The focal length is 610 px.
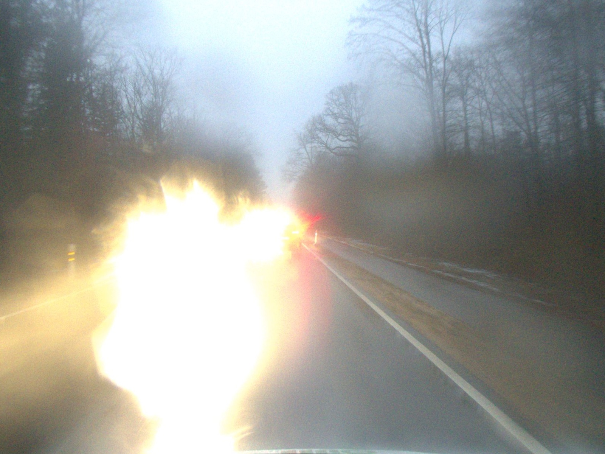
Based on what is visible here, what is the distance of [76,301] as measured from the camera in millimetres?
16843

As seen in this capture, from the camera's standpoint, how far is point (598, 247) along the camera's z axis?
688 inches

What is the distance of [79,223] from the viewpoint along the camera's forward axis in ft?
120

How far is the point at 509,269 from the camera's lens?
22708mm

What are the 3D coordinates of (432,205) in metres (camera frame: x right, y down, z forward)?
(10.02, -1.59, 47.07)

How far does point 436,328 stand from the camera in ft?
31.5

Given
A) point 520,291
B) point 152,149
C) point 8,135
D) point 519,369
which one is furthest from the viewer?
point 152,149

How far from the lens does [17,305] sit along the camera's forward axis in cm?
613

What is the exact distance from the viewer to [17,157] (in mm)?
26173

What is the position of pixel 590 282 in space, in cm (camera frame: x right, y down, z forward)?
(793, 145, 1688)

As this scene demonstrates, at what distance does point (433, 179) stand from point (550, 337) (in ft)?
98.2

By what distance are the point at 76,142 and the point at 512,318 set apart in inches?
1241

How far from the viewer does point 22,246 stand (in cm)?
2859

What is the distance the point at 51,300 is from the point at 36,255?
1521 centimetres

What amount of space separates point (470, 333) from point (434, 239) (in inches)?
1055

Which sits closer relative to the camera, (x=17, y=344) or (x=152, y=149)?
(x=17, y=344)

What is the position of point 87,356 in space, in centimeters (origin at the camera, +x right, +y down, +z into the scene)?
(-252, 144, 715)

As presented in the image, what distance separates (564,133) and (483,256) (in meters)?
7.10

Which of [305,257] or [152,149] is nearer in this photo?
[305,257]

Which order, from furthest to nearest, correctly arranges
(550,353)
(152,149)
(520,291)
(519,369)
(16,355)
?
1. (152,149)
2. (520,291)
3. (550,353)
4. (519,369)
5. (16,355)

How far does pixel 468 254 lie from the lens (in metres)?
28.8

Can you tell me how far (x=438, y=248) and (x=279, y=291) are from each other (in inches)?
421

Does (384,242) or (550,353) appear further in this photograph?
(384,242)
